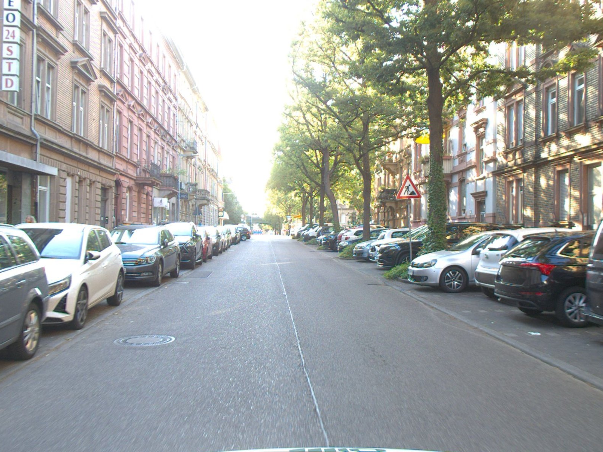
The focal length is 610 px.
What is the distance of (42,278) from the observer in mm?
7181

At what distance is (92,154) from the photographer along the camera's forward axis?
1096 inches

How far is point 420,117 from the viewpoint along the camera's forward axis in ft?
82.0

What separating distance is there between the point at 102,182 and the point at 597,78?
21726 mm

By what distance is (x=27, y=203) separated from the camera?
66.3ft

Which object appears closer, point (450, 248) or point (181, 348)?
point (181, 348)

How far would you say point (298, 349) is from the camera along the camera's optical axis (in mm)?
7333

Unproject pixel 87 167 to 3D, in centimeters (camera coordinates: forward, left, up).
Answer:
(2661, 935, 246)

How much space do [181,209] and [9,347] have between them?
172 feet

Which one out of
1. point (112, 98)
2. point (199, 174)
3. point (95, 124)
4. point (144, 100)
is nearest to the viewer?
point (95, 124)

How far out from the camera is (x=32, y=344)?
22.8 ft

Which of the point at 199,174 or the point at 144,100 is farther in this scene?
the point at 199,174

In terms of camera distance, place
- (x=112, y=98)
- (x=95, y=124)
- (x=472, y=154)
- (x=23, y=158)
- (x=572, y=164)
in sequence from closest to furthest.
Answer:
(x=23, y=158) < (x=572, y=164) < (x=95, y=124) < (x=112, y=98) < (x=472, y=154)

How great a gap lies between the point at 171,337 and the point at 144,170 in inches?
1289

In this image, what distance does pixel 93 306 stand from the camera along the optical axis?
9650mm

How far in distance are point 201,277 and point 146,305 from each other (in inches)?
267

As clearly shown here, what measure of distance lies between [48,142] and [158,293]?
33.3ft

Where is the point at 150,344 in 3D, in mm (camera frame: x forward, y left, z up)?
(7703, 1909, -1429)

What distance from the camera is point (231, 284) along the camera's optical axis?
1579 cm

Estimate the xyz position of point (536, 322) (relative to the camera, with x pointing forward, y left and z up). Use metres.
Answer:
(9.87, -3.82, -1.49)

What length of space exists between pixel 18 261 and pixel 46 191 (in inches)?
684

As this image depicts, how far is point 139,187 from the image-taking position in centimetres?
3824

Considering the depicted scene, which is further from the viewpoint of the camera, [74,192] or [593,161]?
[74,192]
